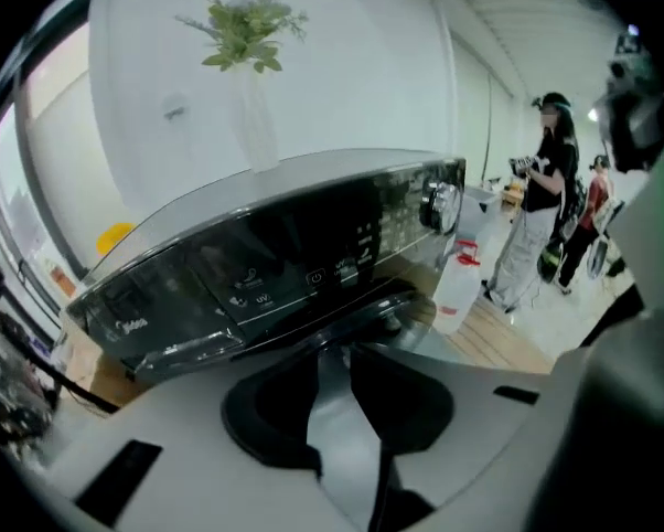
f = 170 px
Looking at the point at column 447, row 351 and the point at column 442, row 259, the one further back is the point at column 447, row 351.
Looking through the camera, the point at column 430, row 251 is about 24.1 cm away.
The depth gap between the point at column 287, row 343 and the farther point at column 333, row 138 is 18.1 cm.
The distance between the lens and the point at column 197, row 147 is 22.6 cm.
Measured point to point, the point at column 287, row 343 and the point at column 197, row 147 are 38.1 cm apart.
The camera sees the point at column 442, row 314 at a depth of 77.3 cm.
A straight line from the point at column 333, row 138 to the point at column 430, row 251 would be 36.5 cm long.
